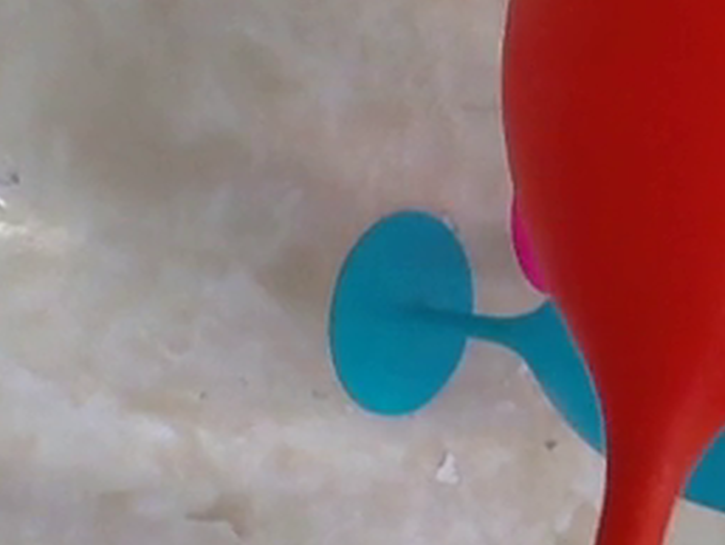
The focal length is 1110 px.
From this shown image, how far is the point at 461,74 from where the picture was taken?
1.368 feet

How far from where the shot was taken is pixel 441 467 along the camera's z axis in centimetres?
43.4

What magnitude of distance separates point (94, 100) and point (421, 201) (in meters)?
0.142

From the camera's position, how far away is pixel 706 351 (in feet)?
0.491

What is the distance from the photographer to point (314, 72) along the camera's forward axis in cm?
36.5

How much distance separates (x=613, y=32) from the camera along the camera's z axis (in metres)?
0.153

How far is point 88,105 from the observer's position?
30.7 centimetres

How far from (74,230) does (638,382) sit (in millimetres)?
196

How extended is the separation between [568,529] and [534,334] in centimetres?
18.7

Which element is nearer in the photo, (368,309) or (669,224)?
(669,224)

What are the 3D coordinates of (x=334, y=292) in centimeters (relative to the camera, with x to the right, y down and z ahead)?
(-0.9, 0.7, 38.1)

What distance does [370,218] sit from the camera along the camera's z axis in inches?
15.35

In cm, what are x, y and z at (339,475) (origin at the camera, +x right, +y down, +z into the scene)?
(-0.8, 7.2, 39.4)

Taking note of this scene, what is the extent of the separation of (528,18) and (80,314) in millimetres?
186

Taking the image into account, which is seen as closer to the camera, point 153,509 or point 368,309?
point 153,509

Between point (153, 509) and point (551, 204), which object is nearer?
point (551, 204)

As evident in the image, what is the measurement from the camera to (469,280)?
0.429m

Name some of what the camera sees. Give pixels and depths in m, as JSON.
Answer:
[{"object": "red stem", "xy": [641, 529], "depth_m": 0.148}]
